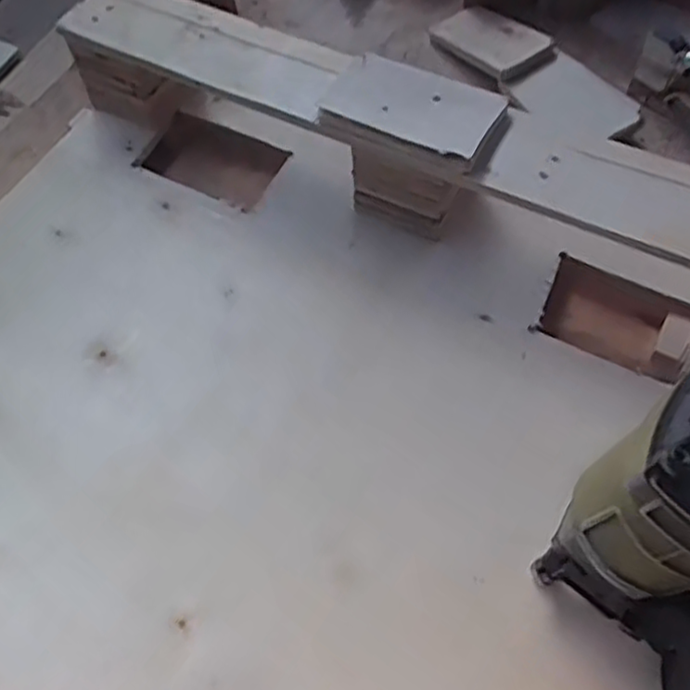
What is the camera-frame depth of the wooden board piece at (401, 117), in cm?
60.8
